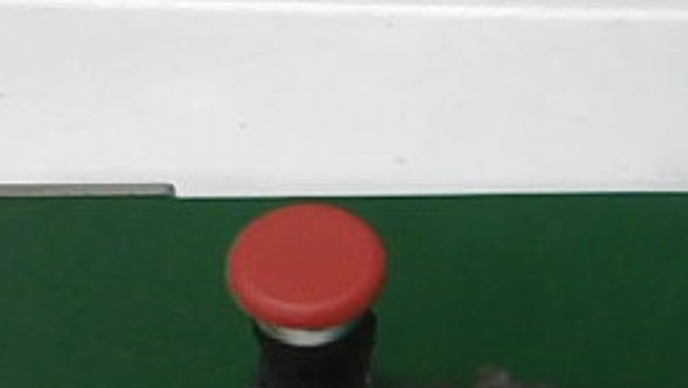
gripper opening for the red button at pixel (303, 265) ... 39 millimetres
